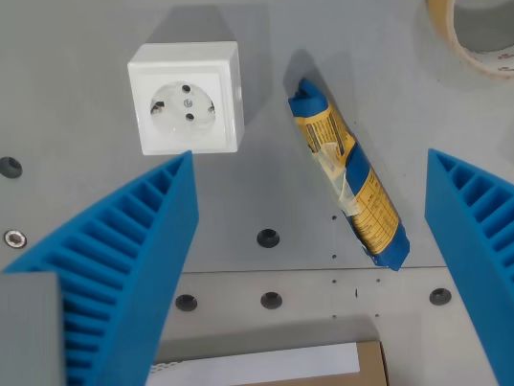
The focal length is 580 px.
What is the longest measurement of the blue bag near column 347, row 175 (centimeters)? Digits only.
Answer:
15.3
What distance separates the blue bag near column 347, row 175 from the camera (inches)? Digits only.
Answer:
15.6
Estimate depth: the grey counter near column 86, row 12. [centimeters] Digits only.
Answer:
37.5
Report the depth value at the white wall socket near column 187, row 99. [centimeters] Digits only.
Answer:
37.0
